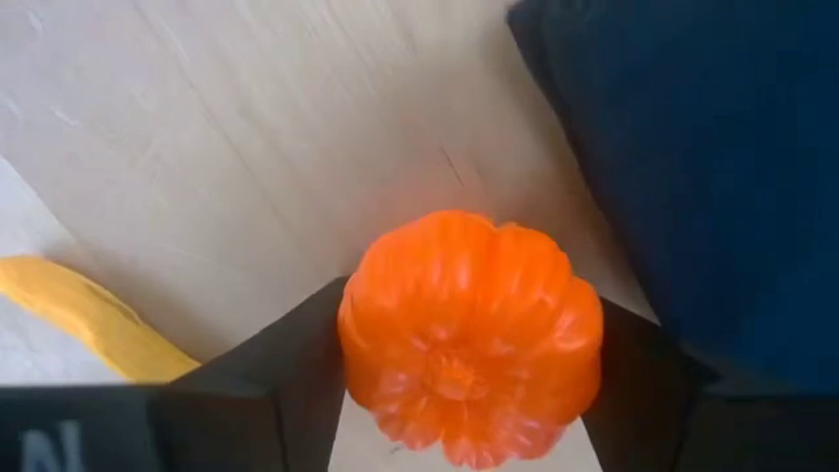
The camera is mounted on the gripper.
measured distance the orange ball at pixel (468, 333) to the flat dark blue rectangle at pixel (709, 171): 5.7 centimeters
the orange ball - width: 4.8 centimeters
